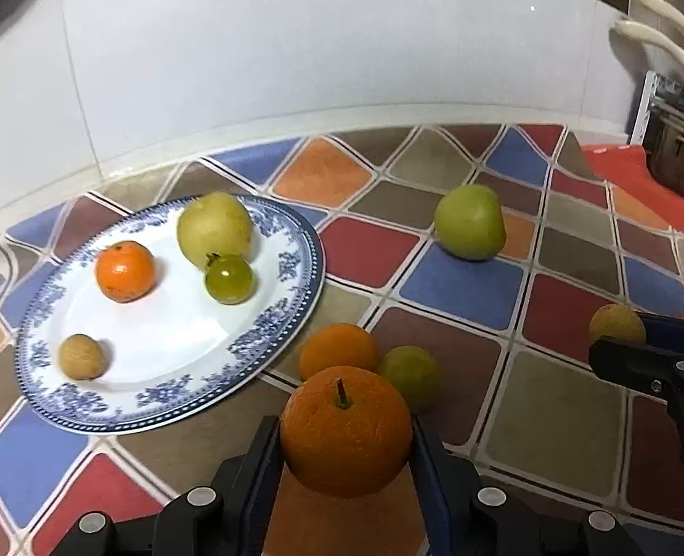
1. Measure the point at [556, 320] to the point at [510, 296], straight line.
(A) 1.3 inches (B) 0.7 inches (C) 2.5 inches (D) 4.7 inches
A
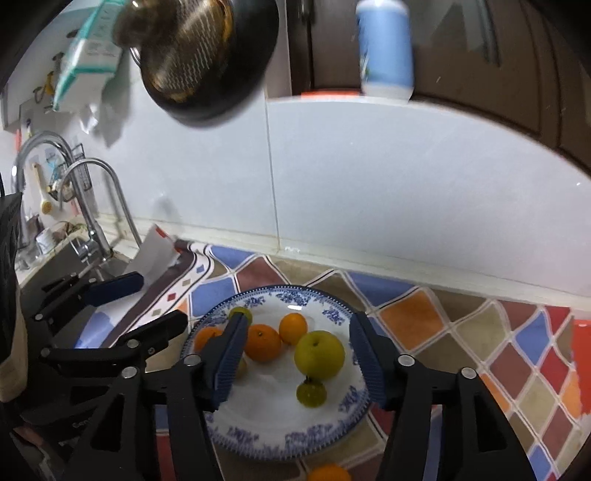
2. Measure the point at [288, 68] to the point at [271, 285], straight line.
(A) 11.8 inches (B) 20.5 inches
A
